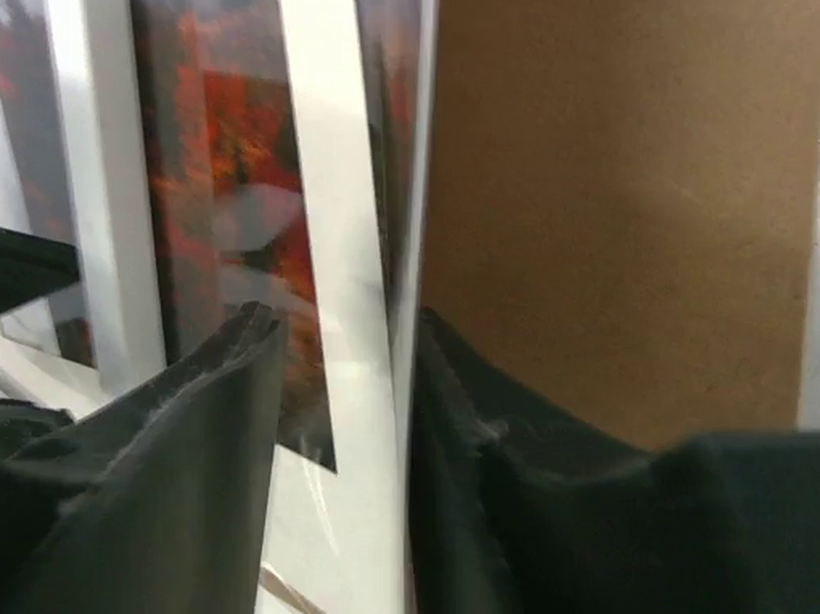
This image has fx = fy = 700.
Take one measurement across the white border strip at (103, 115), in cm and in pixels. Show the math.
Physical size ≈ 2.5 cm
Opposite edges: (63, 122), (138, 111)
Apparent size = √((138 − 63)² + (122 − 111)²) = 76 px
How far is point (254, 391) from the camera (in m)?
0.116
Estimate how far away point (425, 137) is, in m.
0.153
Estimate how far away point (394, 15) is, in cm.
14.7
